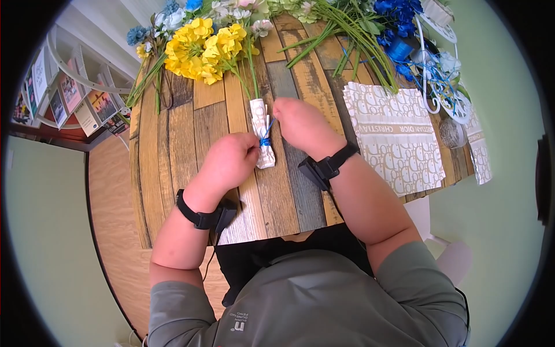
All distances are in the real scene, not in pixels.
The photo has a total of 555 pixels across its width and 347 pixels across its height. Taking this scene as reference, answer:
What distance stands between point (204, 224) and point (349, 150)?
0.28 meters

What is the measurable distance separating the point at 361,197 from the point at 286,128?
0.17 metres

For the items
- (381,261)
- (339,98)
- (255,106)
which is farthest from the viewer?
(339,98)

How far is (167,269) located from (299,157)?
0.36 m

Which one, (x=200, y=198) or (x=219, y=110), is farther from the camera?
(x=219, y=110)

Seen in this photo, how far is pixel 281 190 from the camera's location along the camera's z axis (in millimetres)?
365

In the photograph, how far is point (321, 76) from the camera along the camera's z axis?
1.232ft

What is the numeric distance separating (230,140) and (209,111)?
0.16m

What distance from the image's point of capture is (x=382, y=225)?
0.26m

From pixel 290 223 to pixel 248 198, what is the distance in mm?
103

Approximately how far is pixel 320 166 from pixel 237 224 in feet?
0.69

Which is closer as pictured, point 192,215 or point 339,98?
point 192,215

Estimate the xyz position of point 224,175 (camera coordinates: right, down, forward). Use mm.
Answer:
(-84, -7, 274)

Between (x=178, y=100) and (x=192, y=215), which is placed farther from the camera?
(x=178, y=100)

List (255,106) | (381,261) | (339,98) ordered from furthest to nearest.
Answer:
(339,98) > (255,106) > (381,261)

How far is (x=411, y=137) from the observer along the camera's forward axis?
1.136ft

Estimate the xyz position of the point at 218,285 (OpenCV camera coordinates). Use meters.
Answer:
(-0.424, 0.753, 1.056)

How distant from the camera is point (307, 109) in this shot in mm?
292

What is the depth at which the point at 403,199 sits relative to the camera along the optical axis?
0.35 metres

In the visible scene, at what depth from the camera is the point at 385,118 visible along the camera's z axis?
1.167 feet

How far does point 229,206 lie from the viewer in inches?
12.97

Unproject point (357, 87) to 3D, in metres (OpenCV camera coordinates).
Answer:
(0.191, -0.224, 0.357)

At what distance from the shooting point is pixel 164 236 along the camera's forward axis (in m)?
0.28
